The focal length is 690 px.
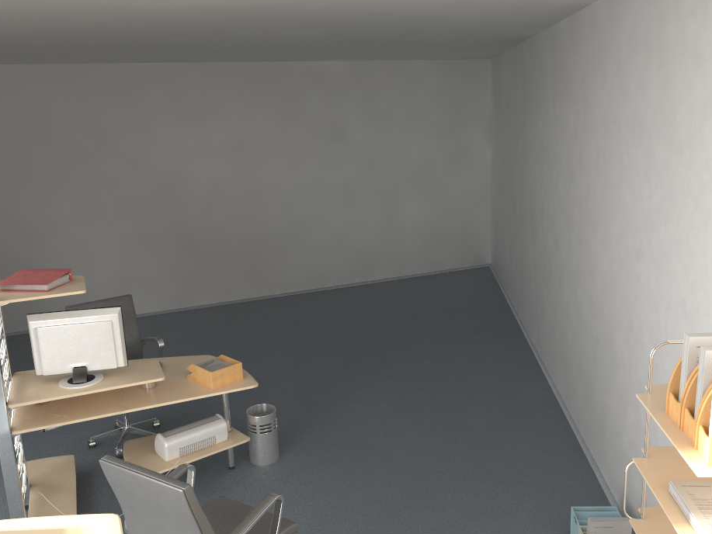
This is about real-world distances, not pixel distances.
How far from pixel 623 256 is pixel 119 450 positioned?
145 inches

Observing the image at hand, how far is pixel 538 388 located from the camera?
231 inches

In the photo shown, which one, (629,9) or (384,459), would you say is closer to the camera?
(629,9)

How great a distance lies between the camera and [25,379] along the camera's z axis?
13.6ft

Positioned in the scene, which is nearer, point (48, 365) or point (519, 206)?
point (48, 365)

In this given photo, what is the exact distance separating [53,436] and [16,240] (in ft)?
10.7

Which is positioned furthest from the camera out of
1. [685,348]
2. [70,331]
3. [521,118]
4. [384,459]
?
[521,118]

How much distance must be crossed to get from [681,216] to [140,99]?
259 inches

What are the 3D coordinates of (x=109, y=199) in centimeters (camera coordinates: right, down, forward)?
(-288, -79, 810)

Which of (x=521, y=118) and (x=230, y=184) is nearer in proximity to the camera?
(x=521, y=118)

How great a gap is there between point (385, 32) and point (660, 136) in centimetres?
296

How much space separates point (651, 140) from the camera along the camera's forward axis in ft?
11.1

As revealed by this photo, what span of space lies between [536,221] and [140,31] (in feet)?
12.6

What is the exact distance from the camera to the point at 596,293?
4.45m

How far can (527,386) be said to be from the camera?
5.92 meters

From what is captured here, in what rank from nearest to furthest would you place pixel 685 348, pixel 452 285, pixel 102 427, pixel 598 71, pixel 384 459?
pixel 685 348 → pixel 598 71 → pixel 384 459 → pixel 102 427 → pixel 452 285

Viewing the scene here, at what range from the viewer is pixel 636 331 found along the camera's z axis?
368 cm

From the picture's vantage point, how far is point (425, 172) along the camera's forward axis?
9.63m

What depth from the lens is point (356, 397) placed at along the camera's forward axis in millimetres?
5845

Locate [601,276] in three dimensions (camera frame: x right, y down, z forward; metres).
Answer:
(1.55, 0.06, 4.33)

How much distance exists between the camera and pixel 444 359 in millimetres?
6616

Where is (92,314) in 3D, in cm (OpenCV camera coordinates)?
(-154, 28, 404)

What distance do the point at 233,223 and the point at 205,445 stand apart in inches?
181
